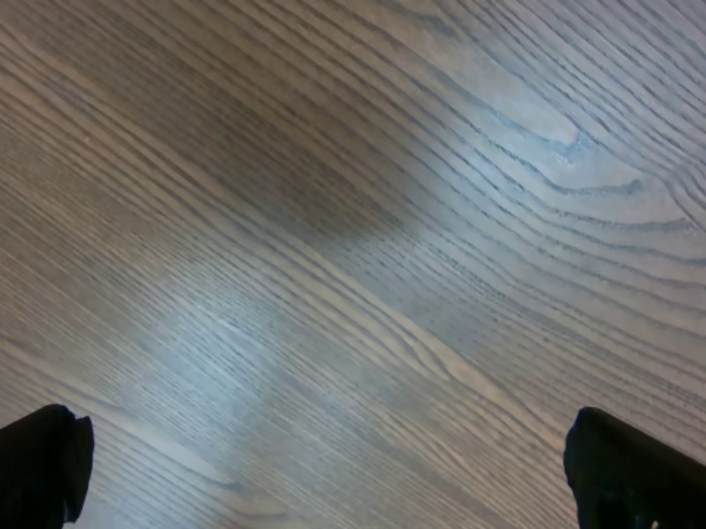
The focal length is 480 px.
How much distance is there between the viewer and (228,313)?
26.8 centimetres

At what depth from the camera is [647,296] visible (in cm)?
25.5

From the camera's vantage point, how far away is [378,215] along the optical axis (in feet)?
0.805

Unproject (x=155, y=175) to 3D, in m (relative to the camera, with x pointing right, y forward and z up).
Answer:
(-0.104, 0.243, 0.047)

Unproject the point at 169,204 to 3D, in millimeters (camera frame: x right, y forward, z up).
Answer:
(-98, 248, 32)

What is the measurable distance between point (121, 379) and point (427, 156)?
22.5cm

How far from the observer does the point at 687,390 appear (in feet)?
0.890

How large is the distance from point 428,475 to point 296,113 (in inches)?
8.94

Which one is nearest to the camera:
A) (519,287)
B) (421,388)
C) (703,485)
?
(703,485)

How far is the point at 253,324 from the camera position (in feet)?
0.883

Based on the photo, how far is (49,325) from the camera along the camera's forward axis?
27.5 cm

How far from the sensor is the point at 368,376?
27.7 centimetres

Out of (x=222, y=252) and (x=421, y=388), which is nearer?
(x=222, y=252)

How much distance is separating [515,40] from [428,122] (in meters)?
0.050

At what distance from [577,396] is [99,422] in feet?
0.960

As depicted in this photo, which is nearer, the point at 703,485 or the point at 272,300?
the point at 703,485

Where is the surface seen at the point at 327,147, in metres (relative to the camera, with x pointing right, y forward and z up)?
(-0.013, 0.235, 0.057)

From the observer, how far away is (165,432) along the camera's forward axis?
0.977 feet

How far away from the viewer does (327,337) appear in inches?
10.63

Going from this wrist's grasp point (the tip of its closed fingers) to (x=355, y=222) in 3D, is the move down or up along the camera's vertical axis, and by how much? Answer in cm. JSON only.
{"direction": "up", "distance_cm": 5.6}

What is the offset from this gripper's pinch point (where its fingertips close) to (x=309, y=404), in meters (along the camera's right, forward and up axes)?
(-0.017, 0.191, -0.050)

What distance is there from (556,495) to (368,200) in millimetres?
215

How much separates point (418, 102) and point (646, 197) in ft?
0.386

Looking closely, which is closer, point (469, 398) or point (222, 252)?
point (222, 252)

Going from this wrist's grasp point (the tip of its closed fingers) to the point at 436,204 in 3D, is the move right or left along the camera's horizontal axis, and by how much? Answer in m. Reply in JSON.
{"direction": "right", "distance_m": 0.050}

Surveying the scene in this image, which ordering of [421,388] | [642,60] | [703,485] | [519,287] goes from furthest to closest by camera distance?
1. [421,388]
2. [519,287]
3. [642,60]
4. [703,485]

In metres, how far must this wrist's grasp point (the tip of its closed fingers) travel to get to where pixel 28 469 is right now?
0.050
